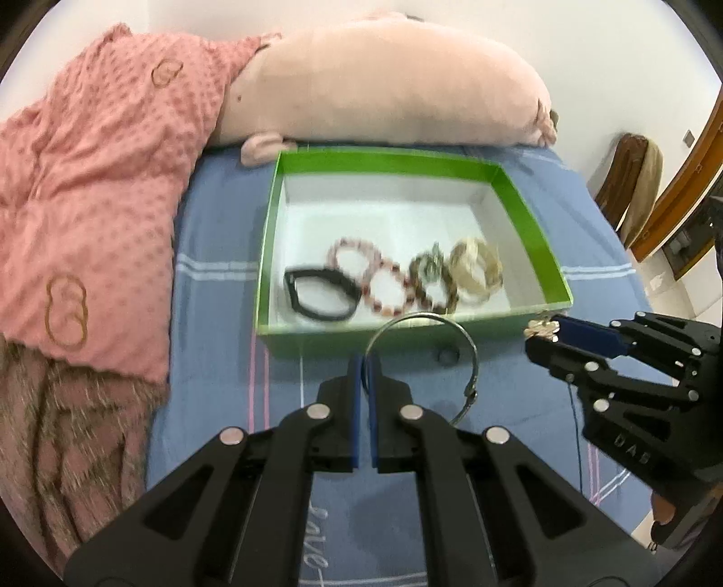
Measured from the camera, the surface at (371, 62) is 30.5 cm away.
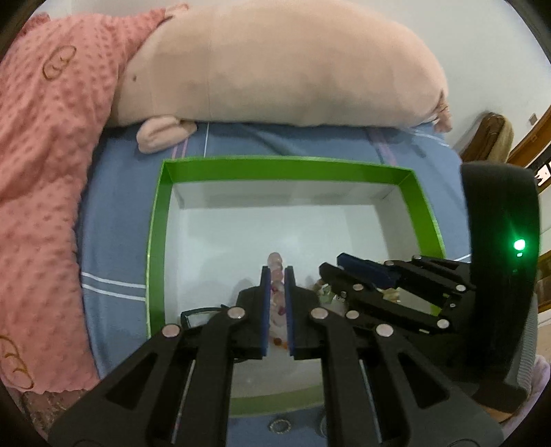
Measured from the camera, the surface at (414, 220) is 21.9 cm away.
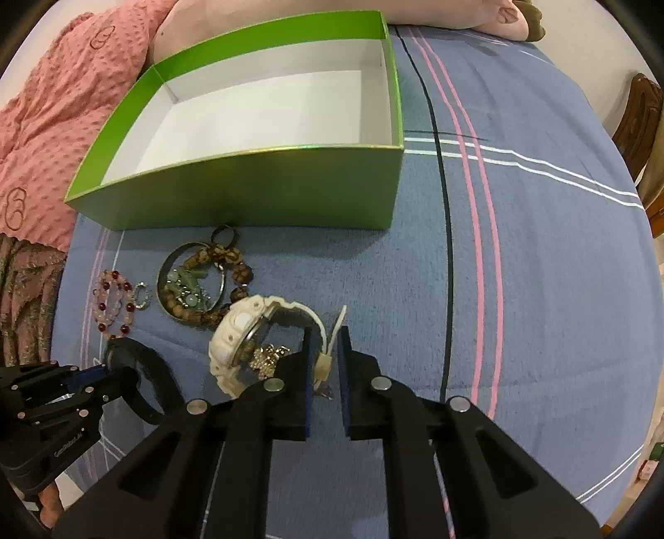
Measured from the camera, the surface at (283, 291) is 15.5 cm away.
